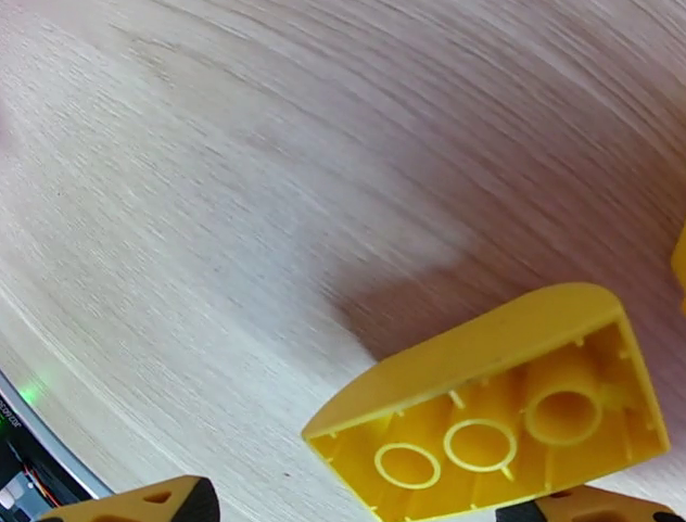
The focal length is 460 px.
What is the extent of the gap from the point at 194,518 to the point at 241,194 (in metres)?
0.07

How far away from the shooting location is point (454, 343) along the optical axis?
3.17 inches

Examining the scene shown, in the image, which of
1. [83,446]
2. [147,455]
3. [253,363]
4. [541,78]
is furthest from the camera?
[83,446]

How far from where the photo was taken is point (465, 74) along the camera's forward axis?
0.07 metres

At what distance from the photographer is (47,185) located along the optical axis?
124mm

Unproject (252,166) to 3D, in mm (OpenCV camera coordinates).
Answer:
(-19, -20, 92)

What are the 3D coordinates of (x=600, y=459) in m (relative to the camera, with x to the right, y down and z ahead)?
(0.043, 0.033, 0.062)

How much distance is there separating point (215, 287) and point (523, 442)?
0.258 ft

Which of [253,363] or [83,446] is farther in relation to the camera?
[83,446]

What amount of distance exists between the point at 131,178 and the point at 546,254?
98 mm

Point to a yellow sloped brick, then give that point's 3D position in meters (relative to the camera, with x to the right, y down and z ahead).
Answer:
(488, 432), at (0.025, 0.029, 0.072)

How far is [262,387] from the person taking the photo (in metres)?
0.12

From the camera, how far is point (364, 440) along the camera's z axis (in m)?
0.09

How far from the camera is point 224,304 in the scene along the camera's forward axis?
11.2cm

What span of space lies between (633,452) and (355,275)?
2.52 inches

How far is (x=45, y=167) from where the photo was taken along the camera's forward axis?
12.2cm

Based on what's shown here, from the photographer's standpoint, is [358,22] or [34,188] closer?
[358,22]

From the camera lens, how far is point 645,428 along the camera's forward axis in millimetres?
59
